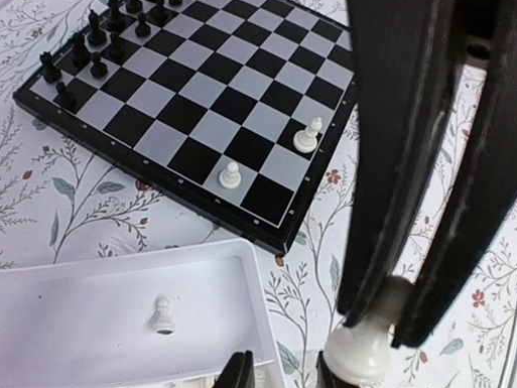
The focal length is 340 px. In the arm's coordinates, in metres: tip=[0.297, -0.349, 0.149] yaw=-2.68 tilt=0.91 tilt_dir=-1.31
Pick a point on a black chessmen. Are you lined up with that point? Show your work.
Black chessmen: pixel (51, 75)
Spot straight below the gripper: (236, 353)
Offset right in the image ≈ -0.185 m
Offset up in the image ≈ 0.207 m
Image right, in the arm's axes = (cos(yaw), sin(yaw)) = (cos(-2.68), sin(-2.68)) = (-0.895, -0.445)
Image up, in the arm's axes = (-sin(yaw), cos(yaw)) = (0.445, -0.895)
Move = offset right × image right + offset up × image up = -0.185 × (-0.895, -0.445) + 0.207 × (0.445, -0.895) = (0.258, -0.103) m
Target = tip + move = (0.297, -0.349) + (0.258, -0.103) = (0.555, -0.452) m
Distance to move = √(0.258² + (-0.103)²) = 0.278 m
Lined up (within 0.02 m)? 0.278 ≥ 0.02, so no
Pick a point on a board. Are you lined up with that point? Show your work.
Board: pixel (242, 66)
Spot straight below the gripper: (236, 353)
Offset right in the image ≈ -0.011 m
Offset up in the image ≈ 0.243 m
Image right, in the arm's axes = (cos(yaw), sin(yaw)) = (cos(-2.68), sin(-2.68)) = (-0.895, -0.445)
Image up, in the arm's axes = (-sin(yaw), cos(yaw)) = (0.445, -0.895)
Move = offset right × image right + offset up × image up = -0.011 × (-0.895, -0.445) + 0.243 × (0.445, -0.895) = (0.118, -0.213) m
Target = tip + move = (0.297, -0.349) + (0.118, -0.213) = (0.415, -0.562) m
Distance to move = √(0.118² + (-0.213)²) = 0.244 m
Lined up (within 0.02 m)? 0.244 ≥ 0.02, so no
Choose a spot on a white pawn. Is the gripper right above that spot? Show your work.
White pawn: pixel (304, 140)
Spot straight below the gripper: (236, 353)
Offset right in the image ≈ 0.045 m
Offset up in the image ≈ 0.162 m
Image right, in the arm's axes = (cos(yaw), sin(yaw)) = (cos(-2.68), sin(-2.68)) = (-0.895, -0.445)
Image up, in the arm's axes = (-sin(yaw), cos(yaw)) = (0.445, -0.895)
Move = offset right × image right + offset up × image up = 0.045 × (-0.895, -0.445) + 0.162 × (0.445, -0.895) = (0.032, -0.165) m
Target = tip + move = (0.297, -0.349) + (0.032, -0.165) = (0.329, -0.514) m
Distance to move = √(0.032² + (-0.165)²) = 0.168 m
Lined up (within 0.02 m)? 0.168 ≥ 0.02, so no
